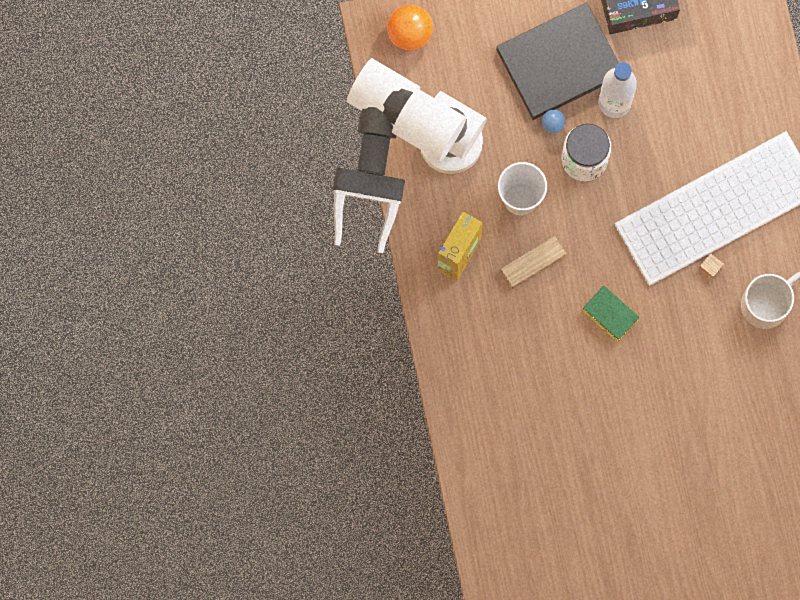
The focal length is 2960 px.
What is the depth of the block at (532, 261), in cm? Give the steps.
Real size ≈ 11.4 cm
Endpoints: (506, 278), (560, 245)
Apparent size = √((560 - 506)² + (278 - 245)²) = 63 px
Depth = focal length · real size / apparent size = 2960 · 11.4 / 63 = 535.6 cm
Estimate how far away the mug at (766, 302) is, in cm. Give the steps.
Real size ≈ 10.0 cm
Endpoints: (761, 327), (774, 274)
Apparent size = √((774 - 761)² + (327 - 274)²) = 55 px
Depth = focal length · real size / apparent size = 2960 · 10.0 / 55 = 538.2 cm
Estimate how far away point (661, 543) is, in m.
5.250
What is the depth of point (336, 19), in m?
6.401
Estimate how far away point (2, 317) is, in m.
6.294
